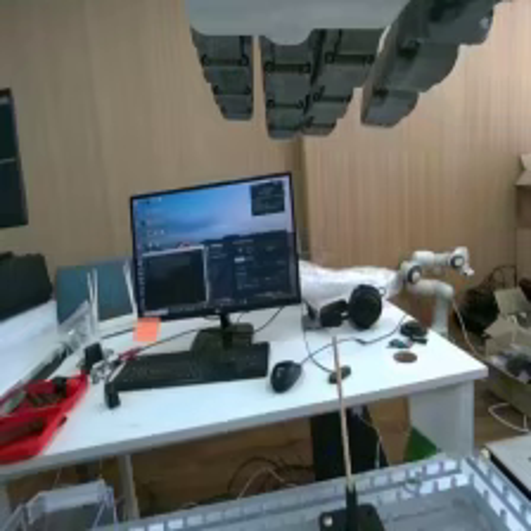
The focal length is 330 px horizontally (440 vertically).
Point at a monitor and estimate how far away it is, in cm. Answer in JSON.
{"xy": [216, 254], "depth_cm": 103.2}
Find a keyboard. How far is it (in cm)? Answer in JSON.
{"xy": [190, 366], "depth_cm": 89.6}
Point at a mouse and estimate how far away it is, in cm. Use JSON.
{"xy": [285, 375], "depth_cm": 76.9}
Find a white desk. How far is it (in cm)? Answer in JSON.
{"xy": [178, 418], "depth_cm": 71.7}
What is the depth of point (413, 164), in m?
2.646
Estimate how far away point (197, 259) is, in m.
1.036
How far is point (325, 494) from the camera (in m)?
0.411
